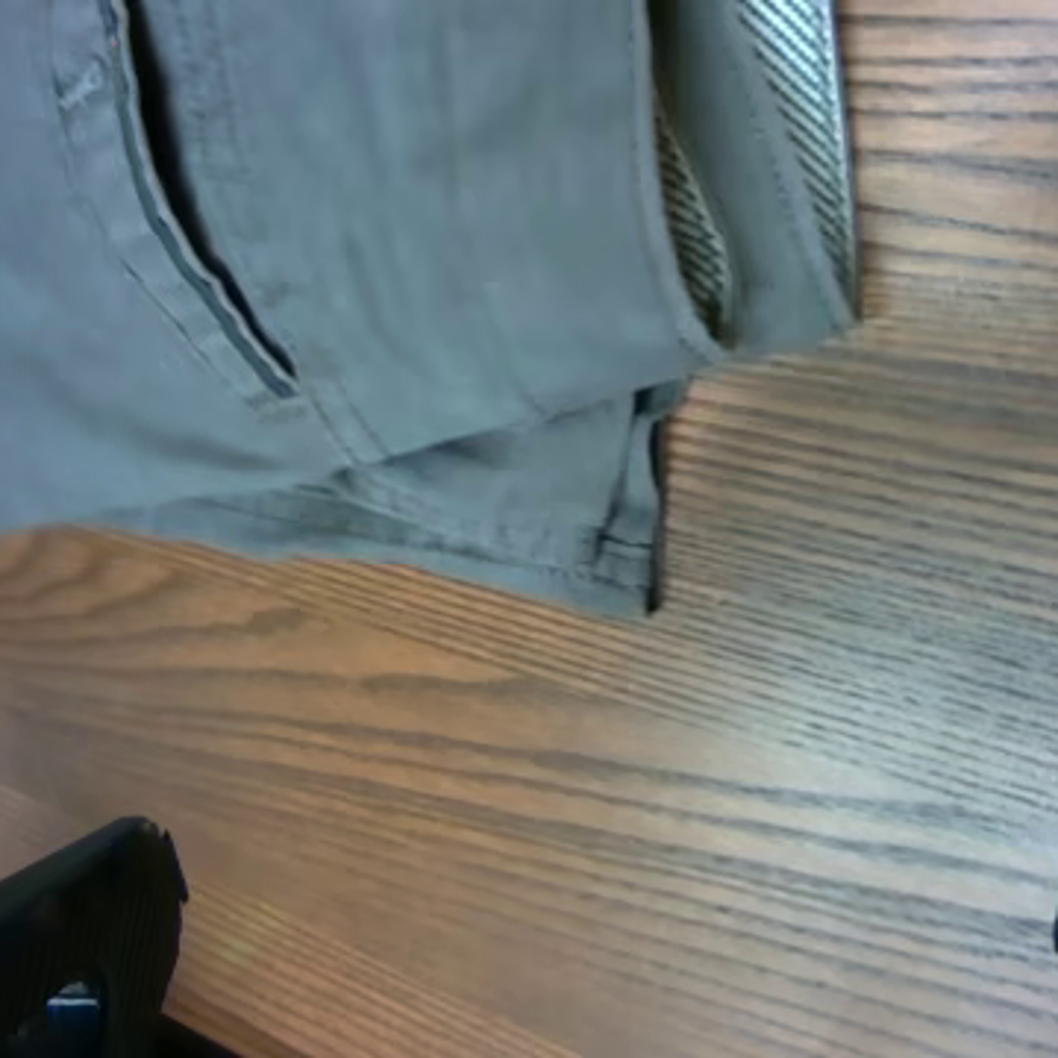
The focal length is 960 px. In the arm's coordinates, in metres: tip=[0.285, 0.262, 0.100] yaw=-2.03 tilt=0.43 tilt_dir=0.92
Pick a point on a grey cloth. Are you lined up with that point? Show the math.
Grey cloth: at (312, 260)
Where the gripper would land: (854, 531)
Offset right in the picture: about -0.117 m
Offset up in the picture: about 0.048 m
Picture right, in the arm's axes = (cos(yaw), sin(yaw)) = (cos(-2.03), sin(-2.03)) = (-0.443, -0.896)
Picture up, in the arm's axes = (-sin(yaw), cos(yaw)) = (0.896, -0.443)
Move = offset right * picture right + offset up * picture up = -0.117 * (-0.443, -0.896) + 0.048 * (0.896, -0.443) = (0.095, 0.084) m
Goal = tip + move = (0.285, 0.262) + (0.095, 0.084) = (0.380, 0.346) m
Distance to move = sqrt(0.095^2 + 0.084^2) = 0.127 m
Lined up (within 0.02 m)? 0.127 >= 0.02, so no
